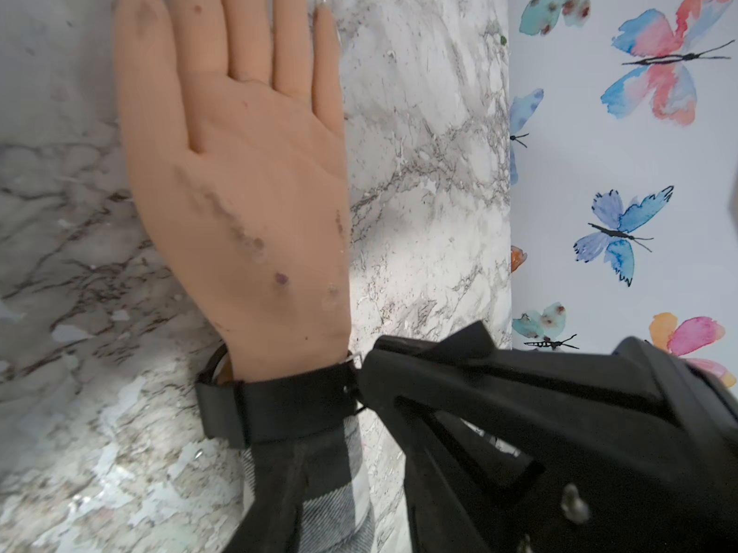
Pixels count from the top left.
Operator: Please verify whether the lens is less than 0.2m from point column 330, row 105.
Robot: Yes
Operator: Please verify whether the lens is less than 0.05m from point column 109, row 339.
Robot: No
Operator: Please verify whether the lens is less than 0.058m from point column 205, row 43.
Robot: No
